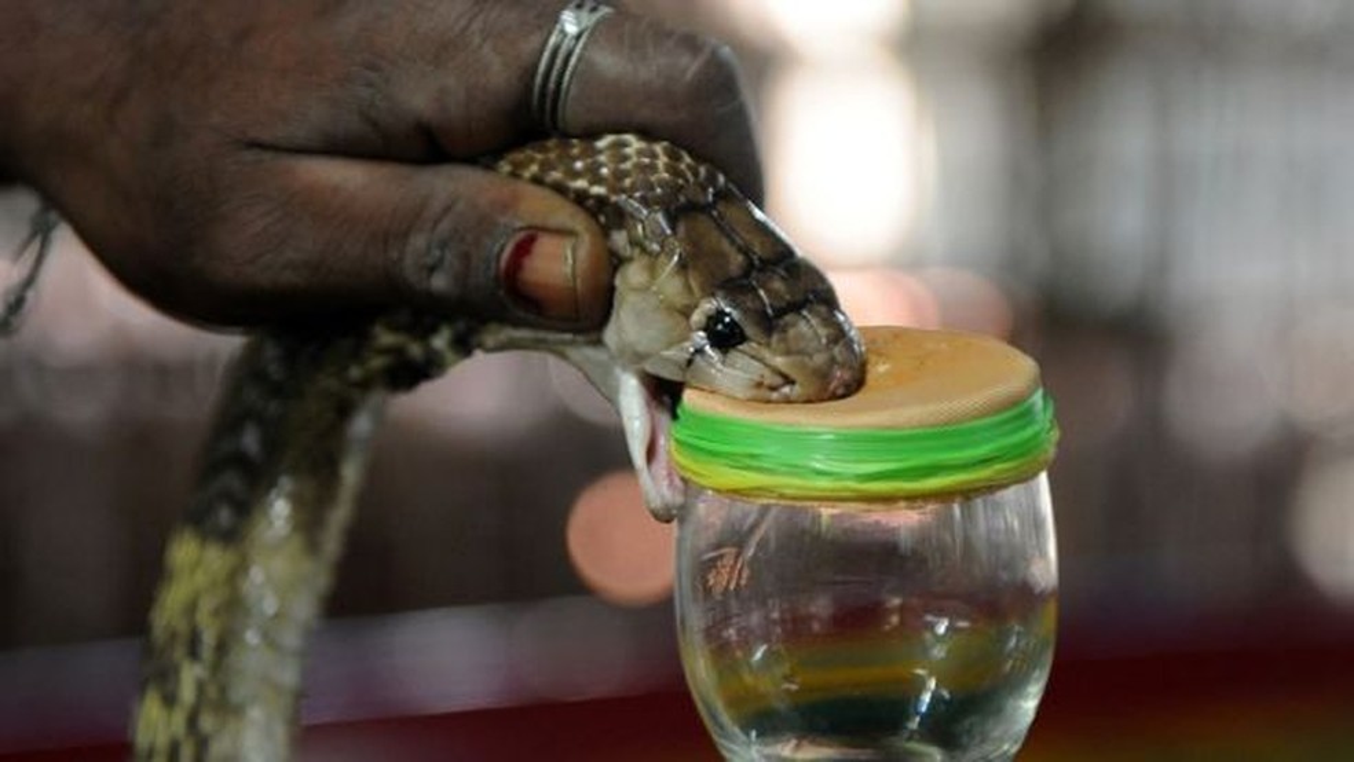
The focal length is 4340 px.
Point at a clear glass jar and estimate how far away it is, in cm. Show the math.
Location: (874, 560)
Edges: (779, 758), (977, 337)
Size in the image = √((977 - 779)² + (758 - 337)²) = 465 px
Actual size ≈ 7.8 cm
Distance from the camera = focal length · actual size / size in the image = 4340 · 7.8 / 465 = 72.8 cm
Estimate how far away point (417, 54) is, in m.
0.804
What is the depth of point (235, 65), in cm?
82.6
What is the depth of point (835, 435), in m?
0.711
